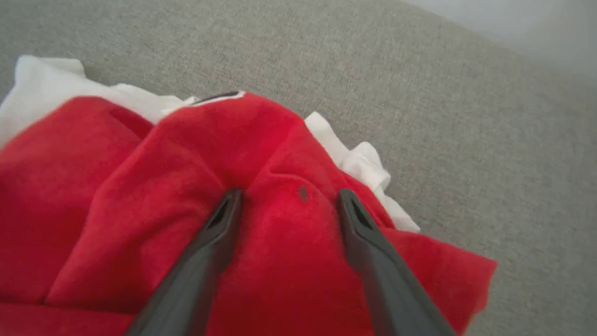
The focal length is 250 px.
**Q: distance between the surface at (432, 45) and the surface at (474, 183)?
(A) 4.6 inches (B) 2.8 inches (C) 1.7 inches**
(A)

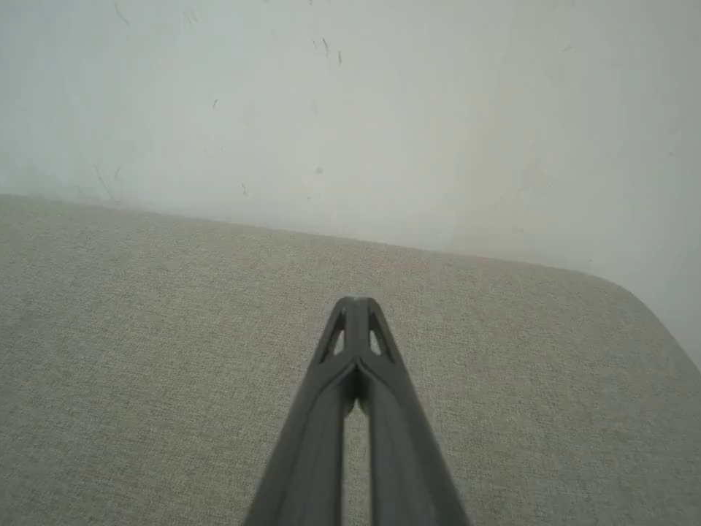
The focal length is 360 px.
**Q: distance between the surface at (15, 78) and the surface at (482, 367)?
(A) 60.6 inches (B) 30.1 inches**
(B)

